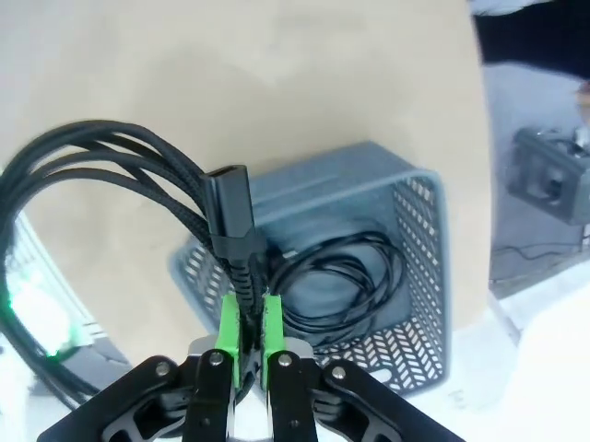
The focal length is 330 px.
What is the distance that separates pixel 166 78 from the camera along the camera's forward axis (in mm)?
294

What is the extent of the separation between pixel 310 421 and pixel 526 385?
99.1 cm

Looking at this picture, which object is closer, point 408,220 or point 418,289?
point 408,220

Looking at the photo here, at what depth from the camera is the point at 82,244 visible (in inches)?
14.78

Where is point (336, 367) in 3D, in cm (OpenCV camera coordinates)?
(1.3, 4.3, 9.8)

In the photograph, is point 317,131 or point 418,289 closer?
point 317,131

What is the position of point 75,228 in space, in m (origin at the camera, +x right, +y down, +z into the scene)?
(-0.280, -0.001, 0.364)

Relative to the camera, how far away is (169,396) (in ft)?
0.285

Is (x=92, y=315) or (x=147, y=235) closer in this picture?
(x=147, y=235)

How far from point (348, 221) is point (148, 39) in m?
0.294

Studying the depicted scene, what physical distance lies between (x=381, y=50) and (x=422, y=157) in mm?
129

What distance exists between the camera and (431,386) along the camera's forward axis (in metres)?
0.371

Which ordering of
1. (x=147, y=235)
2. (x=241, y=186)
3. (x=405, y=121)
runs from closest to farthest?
1. (x=241, y=186)
2. (x=405, y=121)
3. (x=147, y=235)

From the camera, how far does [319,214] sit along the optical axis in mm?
376

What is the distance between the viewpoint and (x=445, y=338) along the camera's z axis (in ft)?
1.078

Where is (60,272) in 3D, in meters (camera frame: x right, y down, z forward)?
(-0.334, 0.061, 0.394)

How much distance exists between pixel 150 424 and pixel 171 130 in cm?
29.8

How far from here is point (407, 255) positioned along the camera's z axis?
0.400m

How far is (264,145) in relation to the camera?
337 mm

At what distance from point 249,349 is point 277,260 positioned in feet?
0.787

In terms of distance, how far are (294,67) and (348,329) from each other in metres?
0.331

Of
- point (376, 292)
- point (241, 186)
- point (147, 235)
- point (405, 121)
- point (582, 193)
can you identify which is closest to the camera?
point (241, 186)

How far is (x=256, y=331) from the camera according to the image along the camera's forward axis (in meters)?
0.135
